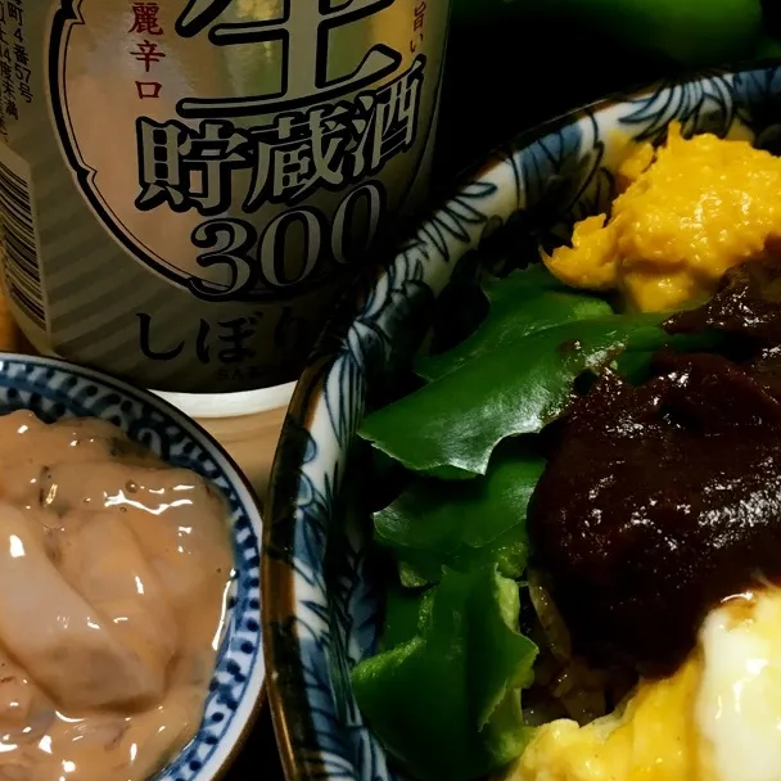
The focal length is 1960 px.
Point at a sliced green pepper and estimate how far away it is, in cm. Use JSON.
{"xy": [500, 396], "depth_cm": 23.3}
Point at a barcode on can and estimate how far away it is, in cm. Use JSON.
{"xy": [14, 233], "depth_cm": 25.6}
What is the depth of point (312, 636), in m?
0.213
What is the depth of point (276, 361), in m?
0.261
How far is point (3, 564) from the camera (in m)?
0.231
